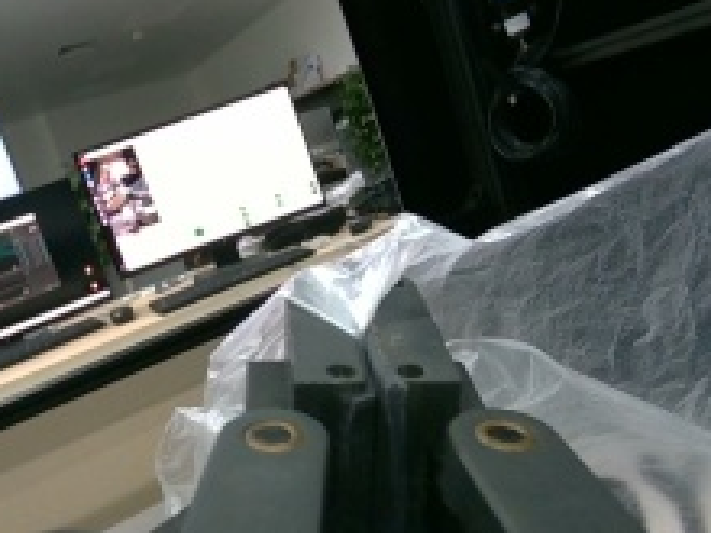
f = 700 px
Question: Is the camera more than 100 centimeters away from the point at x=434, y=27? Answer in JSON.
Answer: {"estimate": true}

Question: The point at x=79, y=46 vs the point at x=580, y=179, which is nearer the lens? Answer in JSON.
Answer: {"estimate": "point at x=580, y=179"}

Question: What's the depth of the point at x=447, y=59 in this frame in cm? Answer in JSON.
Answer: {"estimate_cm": 139}

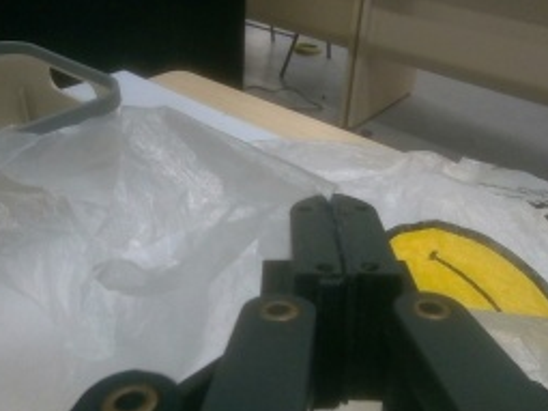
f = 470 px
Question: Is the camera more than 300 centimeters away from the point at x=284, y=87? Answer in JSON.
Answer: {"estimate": false}

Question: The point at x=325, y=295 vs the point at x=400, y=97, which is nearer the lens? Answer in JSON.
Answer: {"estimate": "point at x=325, y=295"}

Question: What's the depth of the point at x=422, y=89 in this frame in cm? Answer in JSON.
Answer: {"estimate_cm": 240}

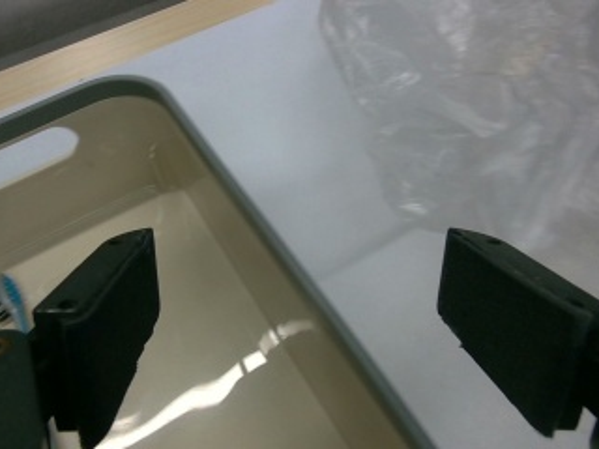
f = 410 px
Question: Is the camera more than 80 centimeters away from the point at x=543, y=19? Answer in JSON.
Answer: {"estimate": false}

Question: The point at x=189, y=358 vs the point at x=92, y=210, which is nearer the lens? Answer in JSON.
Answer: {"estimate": "point at x=189, y=358"}

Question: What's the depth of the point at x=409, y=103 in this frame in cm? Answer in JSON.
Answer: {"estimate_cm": 32}

